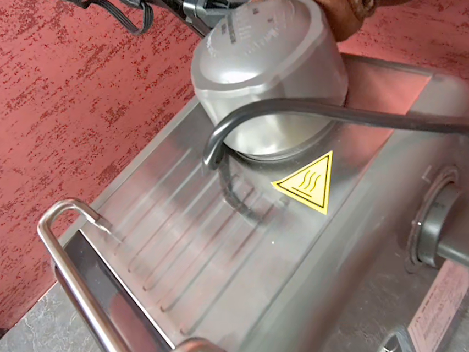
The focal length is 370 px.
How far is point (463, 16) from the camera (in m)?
0.458
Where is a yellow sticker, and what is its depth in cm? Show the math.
Pixel: (304, 185)
Endpoints: (283, 178), (329, 183)
Size in pixels = sqrt((329 - 283)^2 + (183 - 178)^2) = 46 px
Real size ≈ 2.2 cm
Distance = focal length * real size / size in pixels = 370 * 2.2 / 46 = 17.7 cm
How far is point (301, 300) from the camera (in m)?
0.145
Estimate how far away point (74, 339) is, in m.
0.526
